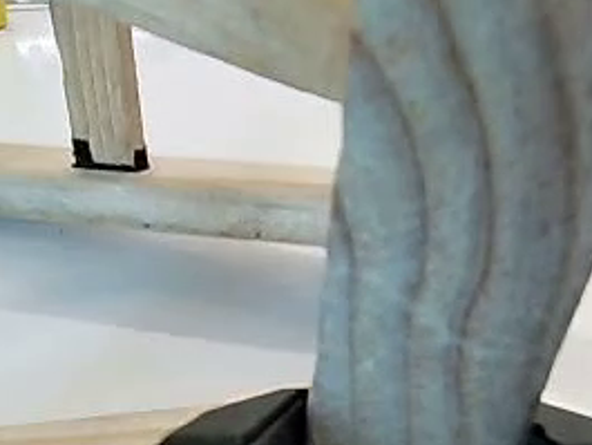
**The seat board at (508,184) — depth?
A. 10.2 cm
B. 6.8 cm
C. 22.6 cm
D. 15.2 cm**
B. 6.8 cm

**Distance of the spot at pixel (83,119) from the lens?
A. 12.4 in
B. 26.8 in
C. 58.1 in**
A. 12.4 in

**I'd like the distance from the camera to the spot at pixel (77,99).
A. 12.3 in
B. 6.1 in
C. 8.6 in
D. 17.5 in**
A. 12.3 in

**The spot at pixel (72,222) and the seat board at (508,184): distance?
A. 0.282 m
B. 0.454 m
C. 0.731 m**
A. 0.282 m

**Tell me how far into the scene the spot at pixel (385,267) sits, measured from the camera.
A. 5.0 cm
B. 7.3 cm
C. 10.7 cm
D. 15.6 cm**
B. 7.3 cm

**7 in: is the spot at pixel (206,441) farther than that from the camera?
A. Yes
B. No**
B. No

